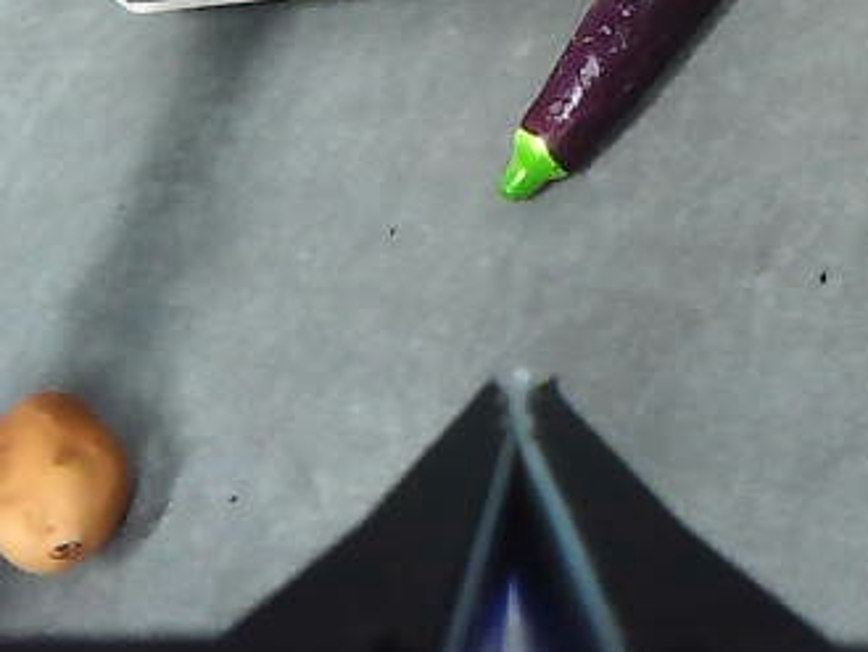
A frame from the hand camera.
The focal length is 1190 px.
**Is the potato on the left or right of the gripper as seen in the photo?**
From what I can see, left.

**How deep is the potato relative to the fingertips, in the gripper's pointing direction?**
That'd be 31.9 cm.

